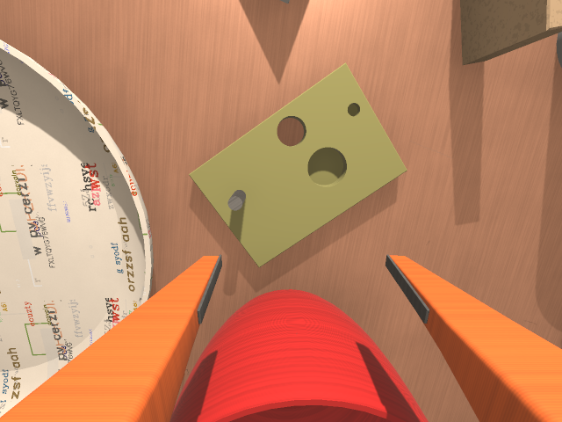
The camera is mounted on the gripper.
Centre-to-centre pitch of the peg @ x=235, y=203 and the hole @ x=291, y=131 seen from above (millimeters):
54
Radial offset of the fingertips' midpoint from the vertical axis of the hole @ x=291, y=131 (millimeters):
53
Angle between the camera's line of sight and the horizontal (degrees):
77
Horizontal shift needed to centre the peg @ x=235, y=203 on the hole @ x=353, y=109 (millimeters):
92
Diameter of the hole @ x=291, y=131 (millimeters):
19
